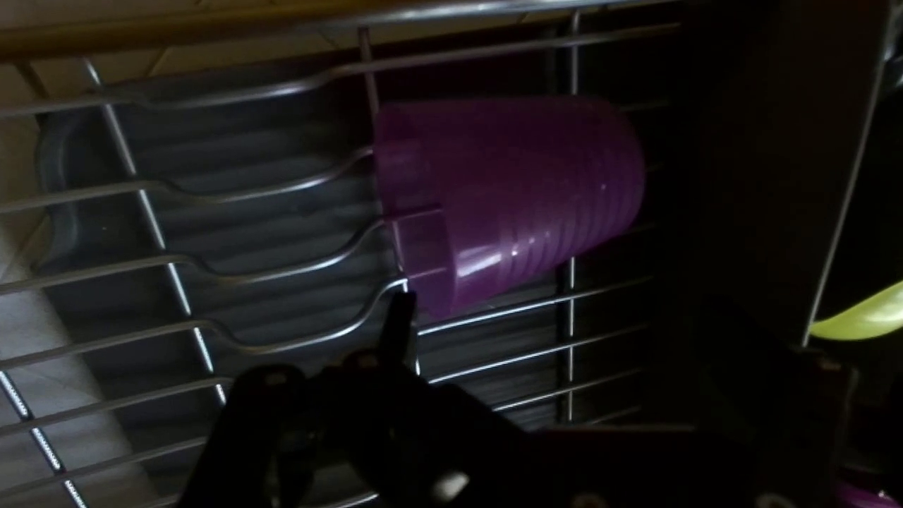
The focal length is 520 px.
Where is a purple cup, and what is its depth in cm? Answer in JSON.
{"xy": [521, 184], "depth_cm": 16.1}
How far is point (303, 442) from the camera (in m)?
0.111
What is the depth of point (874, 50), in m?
0.129
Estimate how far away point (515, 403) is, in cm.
29.3
